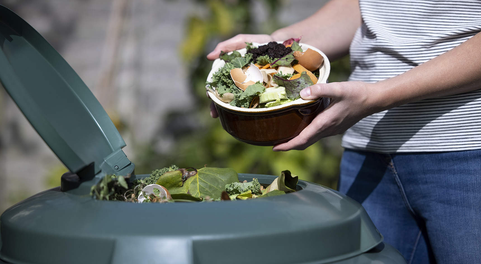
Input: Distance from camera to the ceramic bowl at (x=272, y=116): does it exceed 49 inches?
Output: no
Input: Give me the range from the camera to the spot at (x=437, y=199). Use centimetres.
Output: 84.7 centimetres
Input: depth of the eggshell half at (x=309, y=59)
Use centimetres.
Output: 83.4 centimetres
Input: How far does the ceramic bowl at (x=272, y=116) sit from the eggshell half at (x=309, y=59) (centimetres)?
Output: 13.2 centimetres
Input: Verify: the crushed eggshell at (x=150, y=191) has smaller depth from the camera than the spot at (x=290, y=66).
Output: yes
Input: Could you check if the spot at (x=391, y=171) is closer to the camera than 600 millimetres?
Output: no
